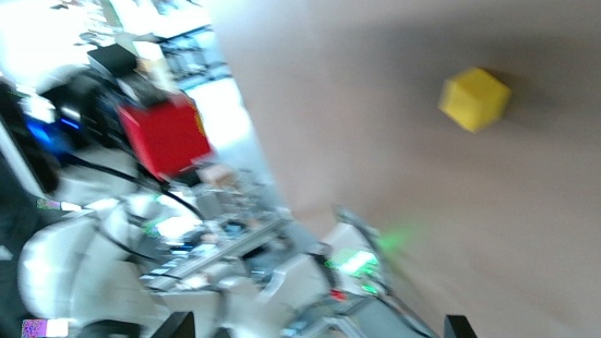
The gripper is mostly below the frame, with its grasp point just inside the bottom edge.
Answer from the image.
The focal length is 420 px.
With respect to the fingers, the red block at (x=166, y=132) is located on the left.
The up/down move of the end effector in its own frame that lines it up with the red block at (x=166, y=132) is 6.9 cm up.
